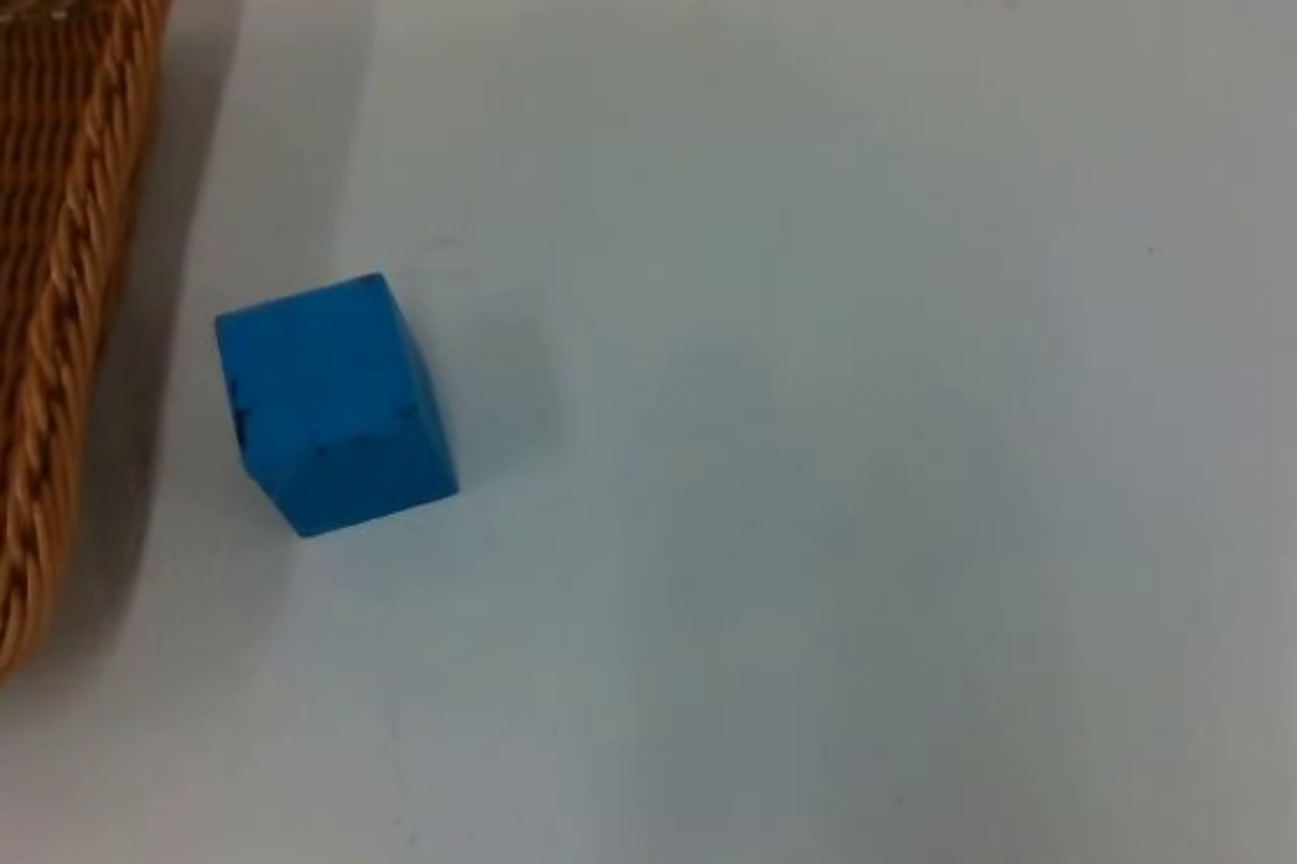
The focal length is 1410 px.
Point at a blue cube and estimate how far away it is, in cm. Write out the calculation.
Pixel: (341, 441)
Endpoints: (302, 295), (364, 521)
Size in the image = sqrt((364 - 302)^2 + (521 - 295)^2) = 234 px
Real size ≈ 6.7 cm
Distance from the camera = focal length * real size / size in the image = 1410 * 6.7 / 234 = 40.4 cm
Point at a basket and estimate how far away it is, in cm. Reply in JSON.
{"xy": [79, 59], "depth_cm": 48.5}
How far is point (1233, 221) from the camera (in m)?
0.460
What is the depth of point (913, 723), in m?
0.398
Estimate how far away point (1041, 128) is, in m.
0.476
